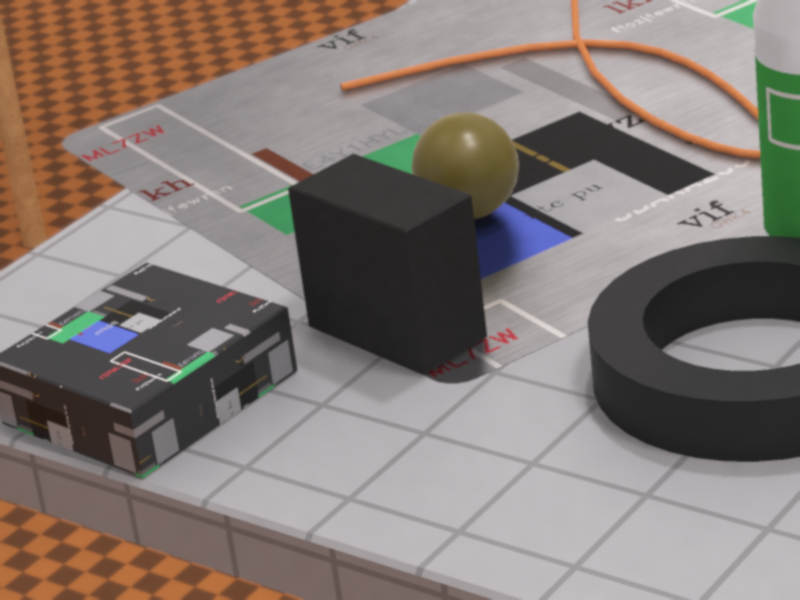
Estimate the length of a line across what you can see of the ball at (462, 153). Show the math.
Real size ~ 4.2 cm
Edges: (427, 128), (512, 190)
Size in pixels = sqrt((512 - 427)**2 + (190 - 128)**2) = 105 px
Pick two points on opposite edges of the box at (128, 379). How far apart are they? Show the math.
Real size ~ 9.4 cm
Edges: (37, 436), (260, 298)
Size in pixels = sqrt((260 - 37)**2 + (436 - 298)**2) = 262 px
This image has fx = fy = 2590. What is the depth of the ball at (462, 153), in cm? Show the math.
Depth = focal length * real size / size in pixels = 2590 * 4.2 / 105 = 103.6 cm
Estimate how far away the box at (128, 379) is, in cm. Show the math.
Depth = focal length * real size / size in pixels = 2590 * 9.4 / 262 = 92.9 cm
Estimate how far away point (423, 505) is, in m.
0.867
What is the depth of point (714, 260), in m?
0.941
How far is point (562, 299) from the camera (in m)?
0.977
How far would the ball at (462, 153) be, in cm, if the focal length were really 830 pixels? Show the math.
Depth = focal length * real size / size in pixels = 830 * 4.2 / 105 = 33.2 cm
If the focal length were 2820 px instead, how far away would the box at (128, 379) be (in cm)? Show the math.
Depth = focal length * real size / size in pixels = 2820 * 9.4 / 262 = 101.2 cm
